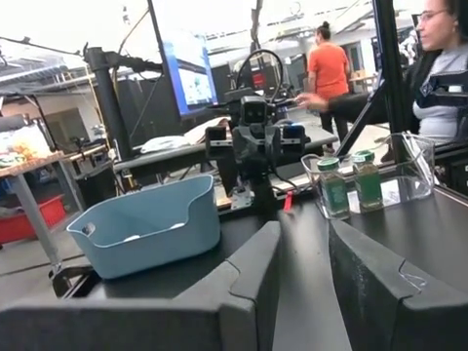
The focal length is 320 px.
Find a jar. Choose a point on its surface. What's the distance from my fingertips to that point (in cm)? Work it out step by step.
Where the fingertips would meet: pixel (306, 233), depth ~ 11.0 cm
Jar: pixel (368, 185), depth ~ 61.3 cm
Ahead = object depth - fingertip depth = 61.3 - 11.0 = 50.3 cm
Right of the fingertips ~ 16.7 cm
Down from the fingertips ~ -0.5 cm
Total distance = sqrt(ahead**2 + right**2 + down**2) = sqrt(50.3**2 + 16.7**2 + (-0.5)**2) = 53.0 cm
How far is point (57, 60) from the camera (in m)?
4.789
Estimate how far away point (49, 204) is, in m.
2.928
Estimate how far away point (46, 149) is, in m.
2.957
